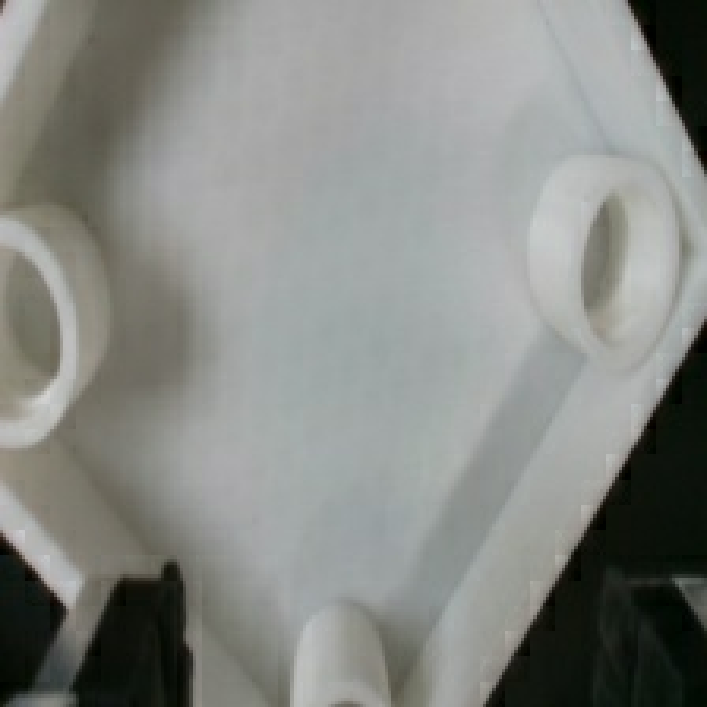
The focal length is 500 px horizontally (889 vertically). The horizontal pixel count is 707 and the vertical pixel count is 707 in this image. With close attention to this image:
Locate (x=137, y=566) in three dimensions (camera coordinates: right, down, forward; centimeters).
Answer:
(-6.8, 3.8, 15.4)

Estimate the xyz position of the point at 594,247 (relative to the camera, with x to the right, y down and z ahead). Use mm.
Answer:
(77, -18, 163)

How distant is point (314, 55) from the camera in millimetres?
147

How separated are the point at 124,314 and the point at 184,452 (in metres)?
0.030

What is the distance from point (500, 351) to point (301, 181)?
0.073m

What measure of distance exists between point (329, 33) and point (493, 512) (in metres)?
0.105

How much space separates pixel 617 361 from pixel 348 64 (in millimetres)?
92

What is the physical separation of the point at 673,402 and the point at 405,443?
9.9 centimetres

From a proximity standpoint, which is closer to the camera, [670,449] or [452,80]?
[452,80]

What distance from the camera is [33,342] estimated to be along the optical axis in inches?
5.72

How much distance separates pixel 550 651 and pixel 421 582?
5.4cm

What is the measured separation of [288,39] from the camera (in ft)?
0.477

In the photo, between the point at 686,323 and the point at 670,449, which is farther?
the point at 670,449

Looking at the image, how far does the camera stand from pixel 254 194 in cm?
15.0

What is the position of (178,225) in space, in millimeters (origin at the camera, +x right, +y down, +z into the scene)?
(-53, -20, 148)

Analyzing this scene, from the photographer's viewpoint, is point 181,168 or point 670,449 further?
point 670,449

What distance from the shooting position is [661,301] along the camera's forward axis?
0.470 ft

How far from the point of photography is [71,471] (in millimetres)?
150

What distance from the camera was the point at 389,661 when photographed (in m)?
0.179

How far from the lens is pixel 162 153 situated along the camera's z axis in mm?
145

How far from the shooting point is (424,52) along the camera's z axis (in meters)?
0.151
